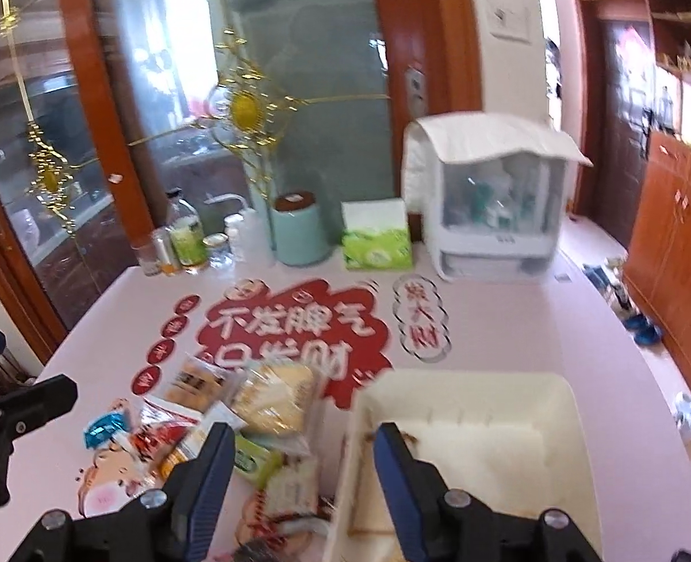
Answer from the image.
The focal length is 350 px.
What's the length of the vector from the white tray @ x=566, y=404 to the spot at pixel x=42, y=199? Use a full sentence.
Taking depth into account, the white tray @ x=566, y=404 and the spot at pixel x=42, y=199 are 130.3 centimetres apart.
If you stretched a string from the spot at pixel x=206, y=245 straight to the spot at pixel x=188, y=302, how long would it be? Use a full sentence.
The segment joining the spot at pixel x=206, y=245 and the spot at pixel x=188, y=302 has a length of 15.1 centimetres.
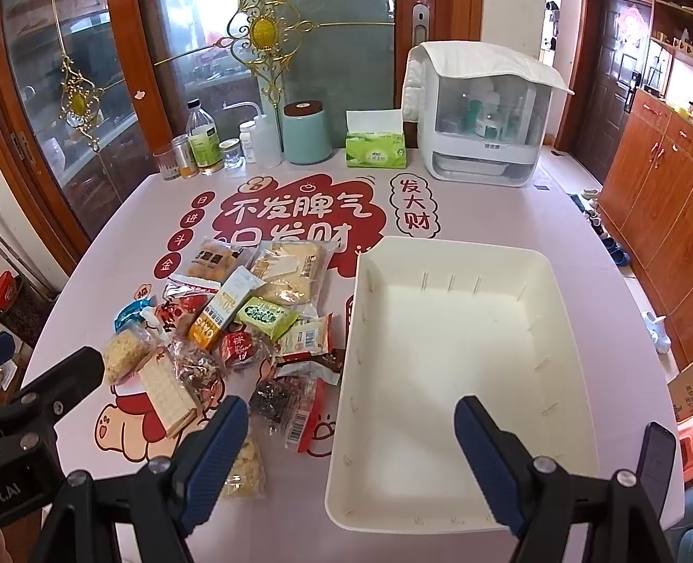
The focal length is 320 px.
What's the length of the vector from the white bin @ x=458, y=367 to the spot at pixel x=241, y=555? Use a full sentence.
Taking depth into account, the white bin @ x=458, y=367 and the spot at pixel x=241, y=555 are 32.6 centimetres apart.
If you stretched a string from the spot at pixel x=104, y=148 straight to the spot at pixel x=593, y=482, how long would it be? Use a full sentence.
The segment joining the spot at pixel x=104, y=148 and the spot at pixel x=593, y=482 has a length of 200.9 centimetres.
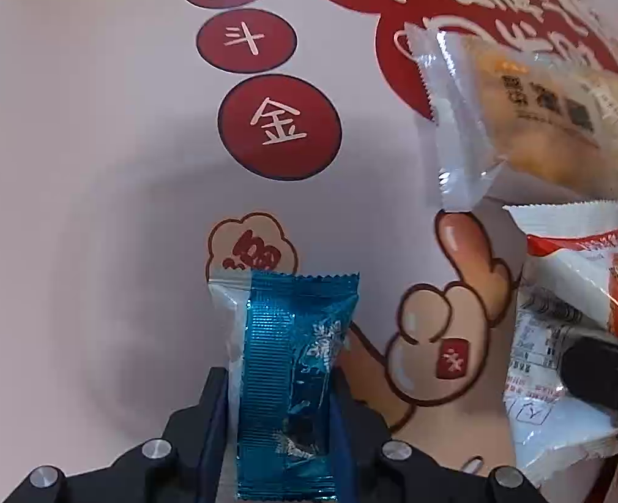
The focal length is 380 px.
What's the length of the vector from the small blue foil packet @ x=296, y=385 to the spot at pixel x=27, y=461? Use a full sentence.
Taking depth into account, the small blue foil packet @ x=296, y=385 and the spot at pixel x=27, y=461 are 11.8 centimetres apart.
If you stretched a string from the spot at pixel x=60, y=397 straight to the spot at pixel x=71, y=184, how long would it be? Use a full sentence.
The segment joining the spot at pixel x=60, y=397 and the spot at pixel x=71, y=184 has a length of 9.3 centimetres.
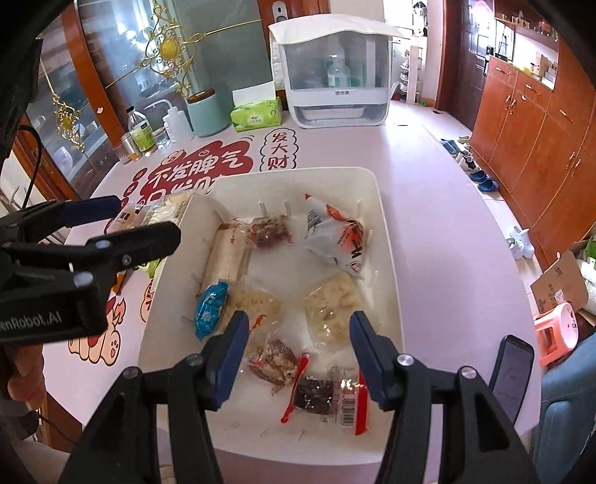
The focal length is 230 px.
What's the length of the vector from the blue packet @ x=211, y=309 to the white bin @ x=384, y=240? Use a full sentence.
Taking depth into account, the blue packet @ x=211, y=309 and the white bin @ x=384, y=240 are 20.4 centimetres apart.
If you stretched a string from the white-and-red bag @ x=335, y=238 straight to the spot at pixel x=407, y=223, how long would it be? Use a full sentence.
The segment joining the white-and-red bag @ x=335, y=238 and the spot at pixel x=407, y=223 has a length of 14.7 centimetres.
